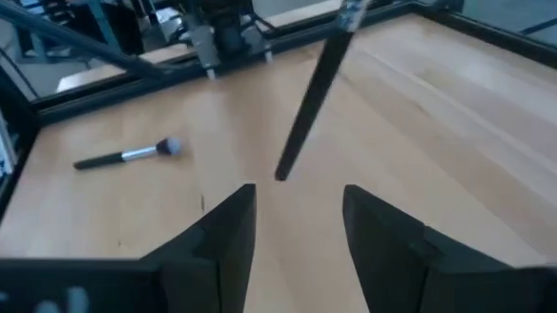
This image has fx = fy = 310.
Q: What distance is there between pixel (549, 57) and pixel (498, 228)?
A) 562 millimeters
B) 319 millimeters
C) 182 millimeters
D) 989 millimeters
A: B
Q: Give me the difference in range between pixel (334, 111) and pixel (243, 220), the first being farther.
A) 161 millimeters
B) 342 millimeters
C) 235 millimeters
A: B
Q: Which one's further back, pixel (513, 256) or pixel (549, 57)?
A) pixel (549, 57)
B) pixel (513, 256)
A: A
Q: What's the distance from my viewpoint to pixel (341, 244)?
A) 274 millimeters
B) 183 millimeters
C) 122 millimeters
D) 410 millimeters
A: A
